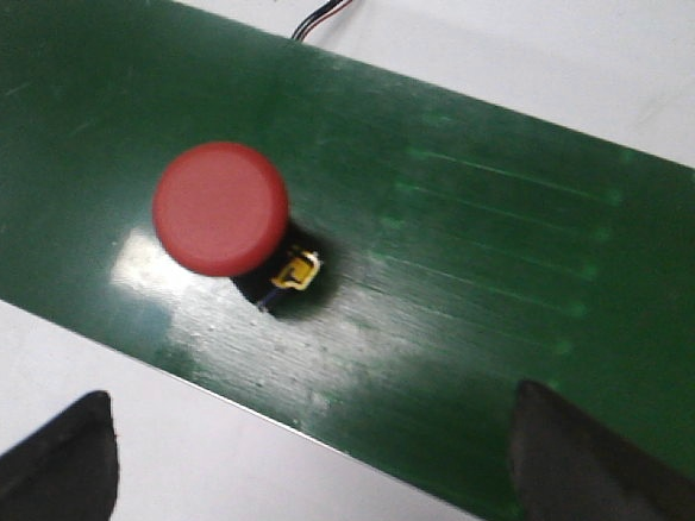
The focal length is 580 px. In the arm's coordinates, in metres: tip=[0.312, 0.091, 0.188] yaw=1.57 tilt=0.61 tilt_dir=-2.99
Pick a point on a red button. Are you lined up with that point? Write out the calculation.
Red button: pixel (220, 202)
Going straight down, the gripper lands at: (355, 423)
Gap right in the image ≈ -0.029 m
Gap up in the image ≈ 0.059 m
Image right, in the arm's axes = (cos(yaw), sin(yaw)) = (cos(1.57), sin(1.57)) = (0.001, 1.000)
Image up, in the arm's axes = (-sin(yaw), cos(yaw)) = (-1.000, 0.001)
Move = gap right × image right + gap up × image up = -0.029 × (0.001, 1.000) + 0.059 × (-1.000, 0.001) = (-0.059, -0.029) m
New position = tip + move = (0.312, 0.091) + (-0.059, -0.029) = (0.253, 0.062) m
Length of the move = √((-0.059)² + (-0.029)²) = 0.066 m
Lined up (within 0.02 m)? 0.066 ≥ 0.02, so no
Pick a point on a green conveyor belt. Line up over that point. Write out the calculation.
Green conveyor belt: pixel (508, 246)
Going straight down, the gripper lands at: (355, 423)
Gap right in the image ≈ 0.061 m
Gap up in the image ≈ 0.064 m
Image right, in the arm's axes = (cos(yaw), sin(yaw)) = (cos(1.57), sin(1.57)) = (0.001, 1.000)
Image up, in the arm's axes = (-sin(yaw), cos(yaw)) = (-1.000, 0.001)
Move = gap right × image right + gap up × image up = 0.061 × (0.001, 1.000) + 0.064 × (-1.000, 0.001) = (-0.064, 0.061) m
New position = tip + move = (0.312, 0.091) + (-0.064, 0.061) = (0.248, 0.152) m
Length of the move = √((-0.064)² + 0.061²) = 0.088 m
Lined up before moving (within 0.02 m)? 0.088 ≥ 0.02, so no
